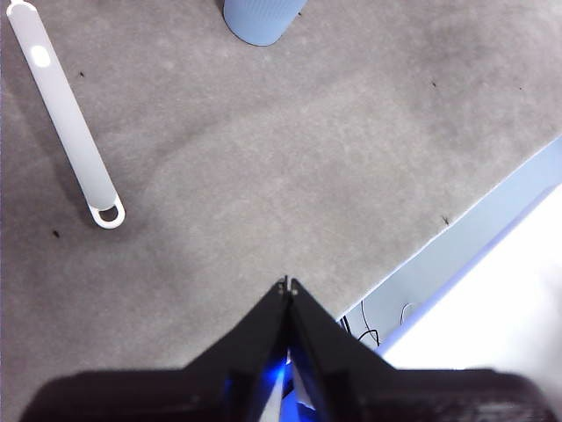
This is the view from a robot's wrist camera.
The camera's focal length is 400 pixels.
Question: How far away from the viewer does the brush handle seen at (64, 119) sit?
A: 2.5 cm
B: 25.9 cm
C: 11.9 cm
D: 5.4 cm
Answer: B

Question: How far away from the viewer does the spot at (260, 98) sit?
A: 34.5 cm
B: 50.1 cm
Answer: A

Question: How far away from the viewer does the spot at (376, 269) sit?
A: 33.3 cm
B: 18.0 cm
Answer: A

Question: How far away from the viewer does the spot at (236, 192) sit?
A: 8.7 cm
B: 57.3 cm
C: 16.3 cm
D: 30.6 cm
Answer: D

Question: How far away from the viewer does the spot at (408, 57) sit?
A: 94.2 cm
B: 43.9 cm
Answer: B

